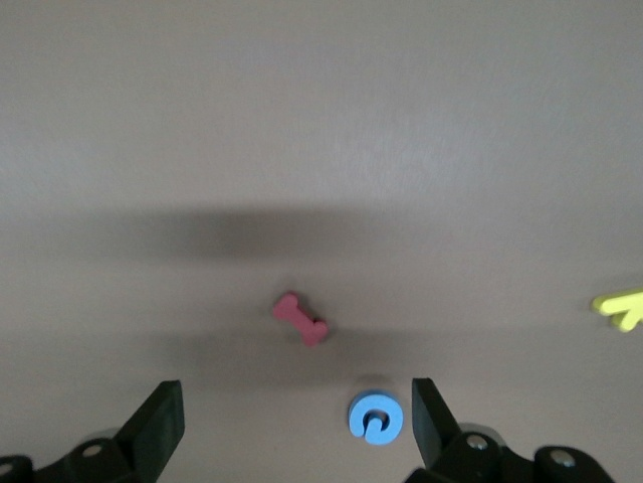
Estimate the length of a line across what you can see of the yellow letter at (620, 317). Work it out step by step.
Real size ~ 2.3 cm
Edges: (616, 293), (623, 332)
Size in the image = sqrt((623 - 616)**2 + (332 - 293)**2) = 40 px
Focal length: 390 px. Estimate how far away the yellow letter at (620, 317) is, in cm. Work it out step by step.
Depth = focal length * real size / size in the image = 390 * 2.3 / 40 = 22.4 cm
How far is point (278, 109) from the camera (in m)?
0.215
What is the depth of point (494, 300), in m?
0.228
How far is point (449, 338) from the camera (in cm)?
23.2
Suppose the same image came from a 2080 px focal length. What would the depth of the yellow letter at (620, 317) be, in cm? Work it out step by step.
Depth = focal length * real size / size in the image = 2080 * 2.3 / 40 = 119.6 cm
